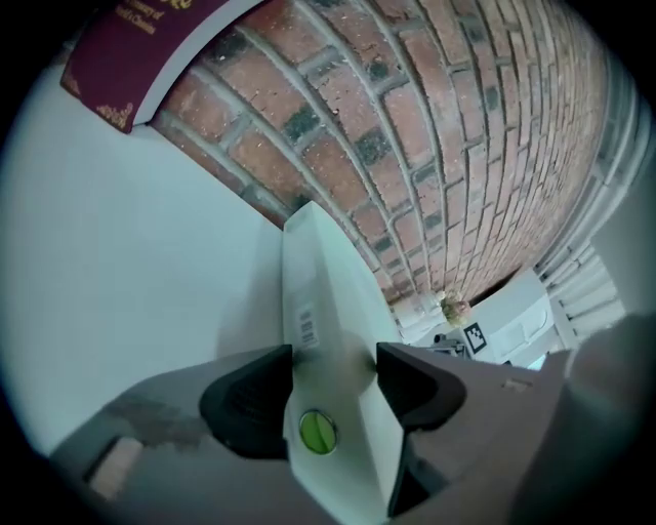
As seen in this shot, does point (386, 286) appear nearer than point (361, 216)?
No

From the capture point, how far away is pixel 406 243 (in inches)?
12.27

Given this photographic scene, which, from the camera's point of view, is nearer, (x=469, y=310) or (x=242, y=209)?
(x=242, y=209)

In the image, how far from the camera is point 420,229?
0.29 metres

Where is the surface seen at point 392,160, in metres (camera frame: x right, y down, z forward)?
(0.081, -0.140, 0.176)

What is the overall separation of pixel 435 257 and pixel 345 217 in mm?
306

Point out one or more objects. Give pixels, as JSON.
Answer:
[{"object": "round green sticker", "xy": [316, 432]}, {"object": "white barcode label", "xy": [306, 326]}]

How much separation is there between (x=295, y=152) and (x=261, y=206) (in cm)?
8.3

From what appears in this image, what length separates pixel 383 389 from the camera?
0.253 feet

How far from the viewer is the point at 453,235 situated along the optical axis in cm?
32.2

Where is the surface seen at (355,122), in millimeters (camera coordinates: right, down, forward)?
(26, -160, 136)

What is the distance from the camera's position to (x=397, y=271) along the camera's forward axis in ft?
1.28

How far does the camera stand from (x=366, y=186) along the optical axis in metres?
0.20

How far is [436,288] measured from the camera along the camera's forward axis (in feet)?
1.83

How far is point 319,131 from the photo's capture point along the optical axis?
0.14 meters

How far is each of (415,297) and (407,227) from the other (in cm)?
23.8

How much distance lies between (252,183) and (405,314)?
46.1 centimetres

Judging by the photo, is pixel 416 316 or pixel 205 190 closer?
pixel 205 190
